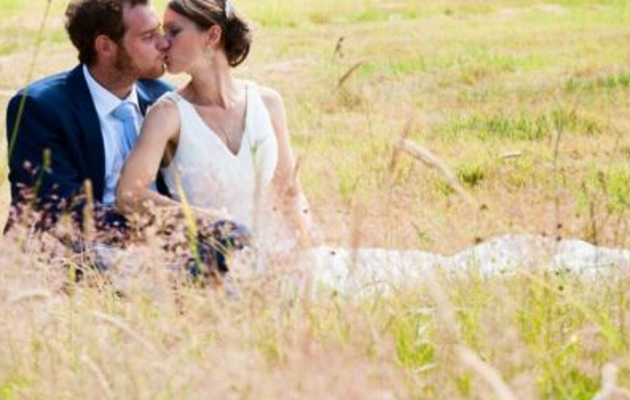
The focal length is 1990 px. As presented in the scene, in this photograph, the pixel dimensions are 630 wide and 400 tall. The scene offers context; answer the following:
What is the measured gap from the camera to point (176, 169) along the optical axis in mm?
8668

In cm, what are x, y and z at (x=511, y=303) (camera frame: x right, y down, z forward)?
(58, 31, 586)

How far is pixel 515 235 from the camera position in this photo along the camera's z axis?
6815 mm

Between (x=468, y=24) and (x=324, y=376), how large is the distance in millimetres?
21069

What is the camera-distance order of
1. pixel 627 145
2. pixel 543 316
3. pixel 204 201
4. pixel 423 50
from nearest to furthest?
pixel 543 316 → pixel 204 201 → pixel 627 145 → pixel 423 50

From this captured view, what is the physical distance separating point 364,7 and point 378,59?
8.62 m

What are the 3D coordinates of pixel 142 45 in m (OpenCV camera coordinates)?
(-0.79, -0.71, 9.14)

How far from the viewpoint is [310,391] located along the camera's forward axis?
4.35 m

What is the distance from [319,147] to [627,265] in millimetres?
6451

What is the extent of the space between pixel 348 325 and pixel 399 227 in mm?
1831

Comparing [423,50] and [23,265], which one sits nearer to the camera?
[23,265]

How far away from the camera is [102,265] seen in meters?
7.35

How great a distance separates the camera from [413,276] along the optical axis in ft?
21.4

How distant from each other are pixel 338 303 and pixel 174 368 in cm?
103

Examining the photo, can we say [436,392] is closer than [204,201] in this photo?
Yes

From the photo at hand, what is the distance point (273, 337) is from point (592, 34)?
59.4 ft

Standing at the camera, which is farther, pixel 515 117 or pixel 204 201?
pixel 515 117

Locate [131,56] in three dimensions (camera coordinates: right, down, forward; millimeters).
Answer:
(-842, -659, 9165)

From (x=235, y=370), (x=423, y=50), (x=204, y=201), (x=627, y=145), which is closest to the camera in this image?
(x=235, y=370)

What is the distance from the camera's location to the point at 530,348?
17.9 feet

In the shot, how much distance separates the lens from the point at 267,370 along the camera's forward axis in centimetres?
495

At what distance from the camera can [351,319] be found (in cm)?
574

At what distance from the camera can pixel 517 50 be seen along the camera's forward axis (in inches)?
828
